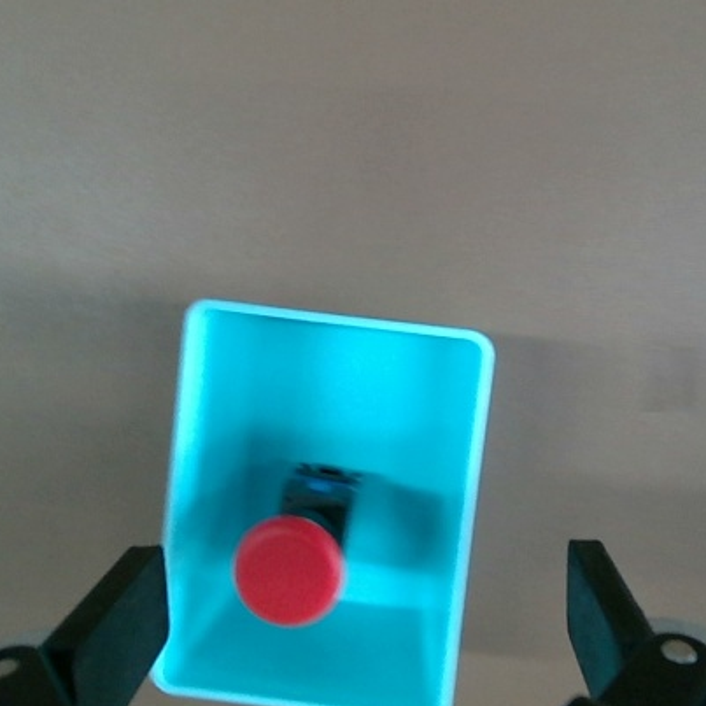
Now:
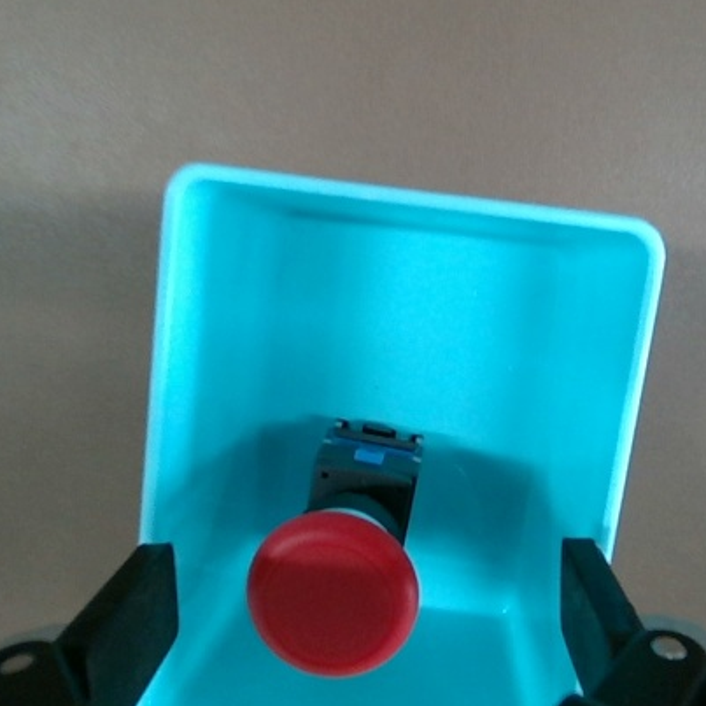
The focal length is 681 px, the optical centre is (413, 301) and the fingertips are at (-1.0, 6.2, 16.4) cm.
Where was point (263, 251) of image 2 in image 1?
[249, 347]
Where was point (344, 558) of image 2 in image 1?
[295, 546]
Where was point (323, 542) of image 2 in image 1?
[281, 536]
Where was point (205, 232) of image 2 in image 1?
[211, 340]
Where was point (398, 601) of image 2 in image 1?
[330, 574]
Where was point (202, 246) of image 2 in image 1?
[208, 348]
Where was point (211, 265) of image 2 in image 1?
[214, 360]
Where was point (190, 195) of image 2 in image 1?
[201, 317]
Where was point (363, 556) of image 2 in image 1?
[307, 545]
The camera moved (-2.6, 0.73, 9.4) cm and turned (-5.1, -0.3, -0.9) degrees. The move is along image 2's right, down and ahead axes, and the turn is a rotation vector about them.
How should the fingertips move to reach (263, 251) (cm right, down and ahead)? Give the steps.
Match in image 1: (249, 347)
Lens distortion: small
Without the rotation = (249, 347) rotated by (5.1, 0.3, 0.9) degrees = (253, 284)
Shift in y = 284 − 251 = 33 px
Pixels from centre = 284 − 301 = -17 px
Depth = (focal length × move down − pixels from centre × move ahead) / shift = (681 × 0.73 − (-17) × 9.4) / 33 = (497.13 − (-159.8)) / 33 = 656.93 / 33 = 19.9 cm
Right of the camera = (x − centre x) × depth / focal length = (263 − 413) × 19.9 / 681 = -4.4 cm
Down from the camera = (y − centre y) × depth / focal length = (251 − 301) × 19.9 / 681 = -1.5 cm
From the fingertips = (right, down, depth) − fingertips = (-4.4, -1.5, 19.9) − (-1.0, 6.2, 16.4) = (-3.4, -7.7, 3.5) cm
Between the fingers? no
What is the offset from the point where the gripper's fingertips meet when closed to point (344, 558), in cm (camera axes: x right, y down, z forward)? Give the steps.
Match in image 1: (295, 546)
Lens distortion: small
Without the rotation = (295, 546) rotated by (5.1, 0.3, 0.9) degrees = (299, 478)
Shift in y = 478 − 558 = -80 px
Pixels from centre = 478 − 301 = 177 px
Depth = (focal length × move down − pixels from centre × move ahead) / shift = (681 × 0.73 − 177 × 9.4) / (-80) = (497.13 − 1663.8) / (-80) = -1166.67 / (-80) = 14.6 cm
Right of the camera = (x − centre x) × depth / focal length = (344 − 413) × 14.6 / 681 = -1.5 cm
Down from the camera = (y − centre y) × depth / focal length = (558 − 301) × 14.6 / 681 = 5.5 cm
From the fingertips = (right, down, depth) − fingertips = (-1.5, 5.5, 14.6) − (-1.0, 6.2, 16.4) = (-0.5, -0.7, -1.8) cm
Between the fingers? yes
